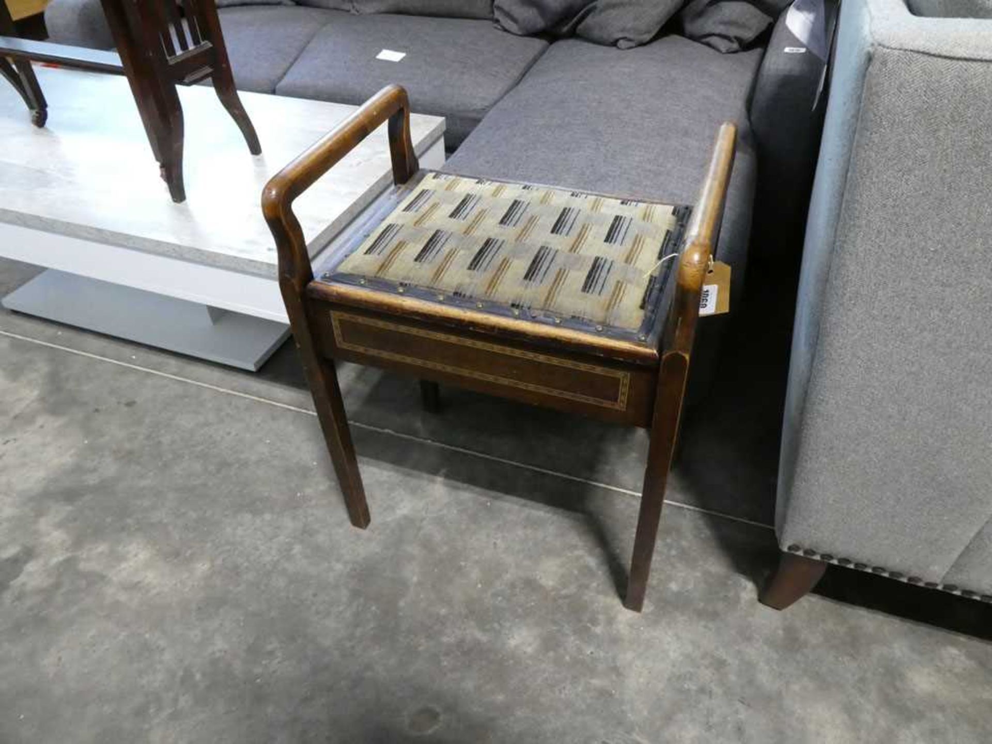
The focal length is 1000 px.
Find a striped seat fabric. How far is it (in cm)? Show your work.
Pixel: (523, 252)
Edge pixels: (356, 243), (671, 261)
Span in pixels = sqrt((671 - 356)^2 + (261 - 243)^2) = 316 px
Real span ≈ 42.7 cm
Distance from the camera = focal length * real span / span in pixels = 1000 * 42.7 / 316 = 135.1 cm
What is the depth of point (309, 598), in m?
1.565
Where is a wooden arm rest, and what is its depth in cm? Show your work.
Pixel: (700, 243)
Edge pixels: (675, 350), (728, 122)
Span in pixels = sqrt((728 - 675)^2 + (350 - 122)^2) = 234 px
Real span ≈ 27.1 cm
Distance from the camera = focal length * real span / span in pixels = 1000 * 27.1 / 234 = 115.8 cm
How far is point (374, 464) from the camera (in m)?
1.787
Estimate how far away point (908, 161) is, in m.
1.012
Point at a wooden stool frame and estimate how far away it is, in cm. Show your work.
Pixel: (480, 331)
Edge pixels: (282, 260), (682, 399)
Span in pixels = sqrt((682 - 282)^2 + (399 - 260)^2) = 423 px
Real span ≈ 55.1 cm
Distance from the camera = focal length * real span / span in pixels = 1000 * 55.1 / 423 = 130.3 cm
